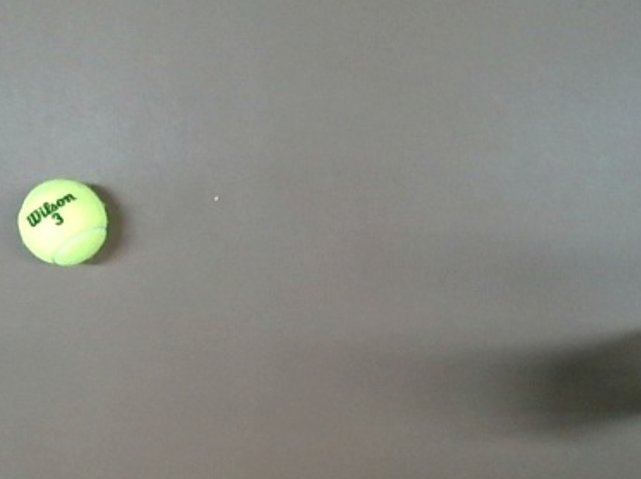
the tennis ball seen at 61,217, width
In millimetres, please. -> 68 millimetres.
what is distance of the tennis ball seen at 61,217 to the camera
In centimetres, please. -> 50.6 centimetres.
